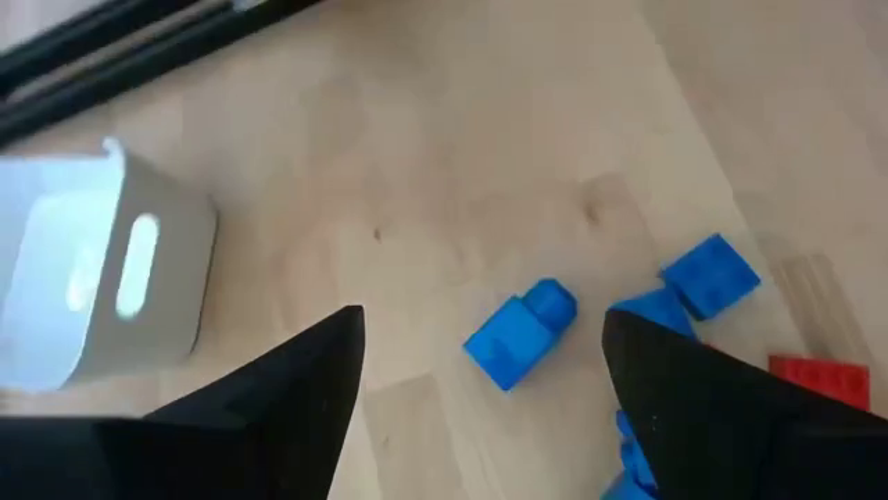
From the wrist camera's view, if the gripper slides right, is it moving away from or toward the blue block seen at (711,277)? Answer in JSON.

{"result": "toward"}

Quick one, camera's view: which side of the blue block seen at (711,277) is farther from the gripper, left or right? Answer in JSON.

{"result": "right"}

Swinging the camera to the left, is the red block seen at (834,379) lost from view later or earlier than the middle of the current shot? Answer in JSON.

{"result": "earlier"}

